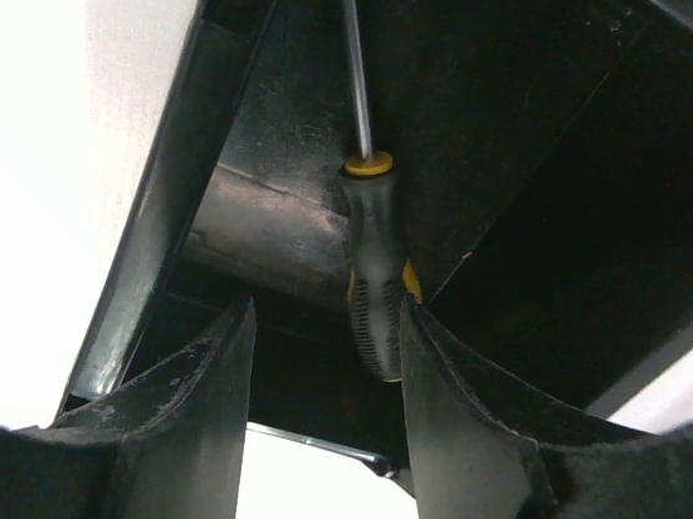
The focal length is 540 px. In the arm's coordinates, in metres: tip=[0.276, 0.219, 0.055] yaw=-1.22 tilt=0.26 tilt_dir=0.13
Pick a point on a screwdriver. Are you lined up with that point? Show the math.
Screwdriver: pixel (382, 274)
Going straight down, the gripper lands at: (320, 208)
Gap right in the image: about 0.020 m
Gap up in the image: about -0.015 m
Image right, in the arm's axes = (cos(yaw), sin(yaw)) = (cos(-1.22), sin(-1.22)) = (0.344, -0.939)
Image up, in the arm's axes = (-sin(yaw), cos(yaw)) = (0.939, 0.344)
Move = gap right * image right + gap up * image up = 0.020 * (0.344, -0.939) + (-0.015) * (0.939, 0.344) = (-0.007, -0.024) m
New position = tip + move = (0.276, 0.219) + (-0.007, -0.024) = (0.269, 0.195) m
Distance to move = sqrt((-0.007)^2 + (-0.024)^2) = 0.025 m
Lined up (within 0.02 m)? 0.025 >= 0.02, so no
